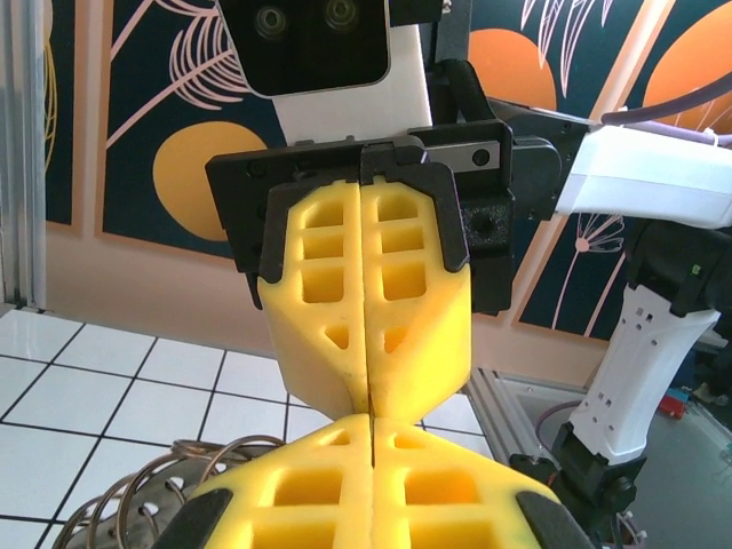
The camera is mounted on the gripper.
Does pixel (278, 319) appear deeper in the image than pixel (49, 313)? -> Nope.
what is distance of pixel (525, 381) to the camera
In centimeters, please. -> 85.3 cm.
Of pixel (454, 105) and pixel (419, 191), which sits deeper in the scene? -> Pixel (454, 105).
